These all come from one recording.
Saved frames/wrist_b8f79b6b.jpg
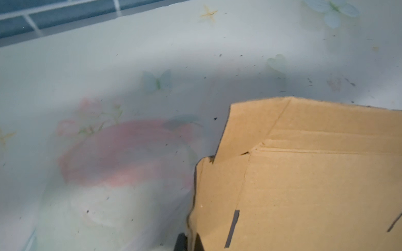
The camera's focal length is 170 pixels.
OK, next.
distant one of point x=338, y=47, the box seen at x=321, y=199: point x=338, y=47
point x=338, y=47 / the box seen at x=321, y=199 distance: 30 centimeters
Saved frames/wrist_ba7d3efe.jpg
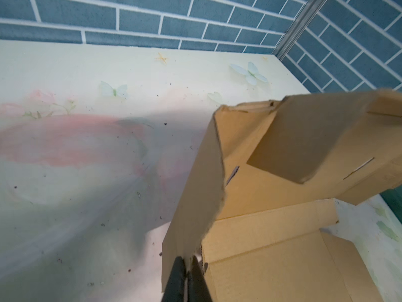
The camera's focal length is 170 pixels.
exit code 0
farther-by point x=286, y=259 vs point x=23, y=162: 6 centimeters
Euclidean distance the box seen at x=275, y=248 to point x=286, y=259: 2 centimeters
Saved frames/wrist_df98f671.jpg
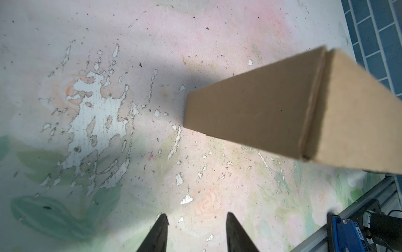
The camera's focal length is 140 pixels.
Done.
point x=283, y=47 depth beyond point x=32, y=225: 19 centimeters
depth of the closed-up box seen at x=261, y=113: 7 centimeters
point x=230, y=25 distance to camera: 24 centimeters
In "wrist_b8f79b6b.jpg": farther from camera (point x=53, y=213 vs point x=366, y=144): point x=53, y=213
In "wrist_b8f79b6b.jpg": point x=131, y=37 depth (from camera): 26 centimeters
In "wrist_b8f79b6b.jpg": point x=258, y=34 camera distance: 32 centimeters
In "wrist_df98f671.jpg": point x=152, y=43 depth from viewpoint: 18 centimeters
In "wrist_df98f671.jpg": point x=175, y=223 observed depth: 16 centimeters
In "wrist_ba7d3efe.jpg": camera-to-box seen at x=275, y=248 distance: 23 centimeters
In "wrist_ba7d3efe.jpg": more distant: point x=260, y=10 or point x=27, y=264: point x=260, y=10
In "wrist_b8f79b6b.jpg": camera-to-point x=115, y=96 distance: 23 centimeters
